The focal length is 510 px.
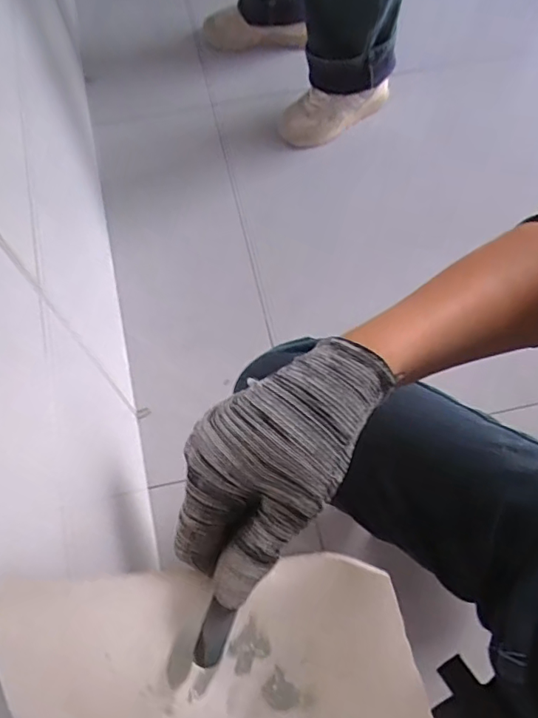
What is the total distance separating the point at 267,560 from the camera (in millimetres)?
227

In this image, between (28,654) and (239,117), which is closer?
(28,654)

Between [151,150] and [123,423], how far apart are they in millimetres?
664

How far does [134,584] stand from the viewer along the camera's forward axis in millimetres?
226

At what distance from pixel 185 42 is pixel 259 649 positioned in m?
1.400

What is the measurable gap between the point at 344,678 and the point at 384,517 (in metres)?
0.274

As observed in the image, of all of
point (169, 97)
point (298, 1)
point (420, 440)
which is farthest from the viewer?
point (169, 97)

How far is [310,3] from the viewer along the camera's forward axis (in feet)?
3.413

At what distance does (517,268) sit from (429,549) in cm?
32.0

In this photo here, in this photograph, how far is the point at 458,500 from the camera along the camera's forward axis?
0.495 meters

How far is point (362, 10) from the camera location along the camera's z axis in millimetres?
966

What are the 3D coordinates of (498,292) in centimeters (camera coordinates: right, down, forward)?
(13.3, -3.7, 30.0)

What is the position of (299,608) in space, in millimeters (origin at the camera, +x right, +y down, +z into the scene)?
(17, 138, 264)

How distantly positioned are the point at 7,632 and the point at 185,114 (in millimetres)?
1148

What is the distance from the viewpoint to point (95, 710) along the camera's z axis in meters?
0.211

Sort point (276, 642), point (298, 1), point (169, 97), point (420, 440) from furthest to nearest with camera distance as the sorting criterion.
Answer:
1. point (169, 97)
2. point (298, 1)
3. point (420, 440)
4. point (276, 642)

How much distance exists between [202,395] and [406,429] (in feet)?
1.492

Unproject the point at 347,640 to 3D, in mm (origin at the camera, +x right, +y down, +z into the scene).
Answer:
(45, 162, 273)

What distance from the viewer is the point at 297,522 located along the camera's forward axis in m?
0.227

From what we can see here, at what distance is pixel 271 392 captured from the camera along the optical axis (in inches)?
9.63

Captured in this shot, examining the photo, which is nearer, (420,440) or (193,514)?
(193,514)

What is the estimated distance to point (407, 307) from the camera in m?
0.288
